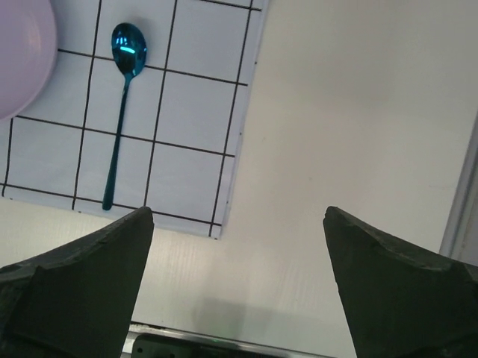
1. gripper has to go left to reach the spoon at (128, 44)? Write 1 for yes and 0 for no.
1
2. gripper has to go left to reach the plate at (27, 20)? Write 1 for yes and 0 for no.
1
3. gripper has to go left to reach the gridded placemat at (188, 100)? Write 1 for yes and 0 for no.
1
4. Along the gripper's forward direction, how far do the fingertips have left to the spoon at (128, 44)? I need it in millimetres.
Around 215 millimetres.
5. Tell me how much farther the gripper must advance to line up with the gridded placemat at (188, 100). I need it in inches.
Around 7.8 inches.
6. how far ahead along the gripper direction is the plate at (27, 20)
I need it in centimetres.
Around 25.5 centimetres.
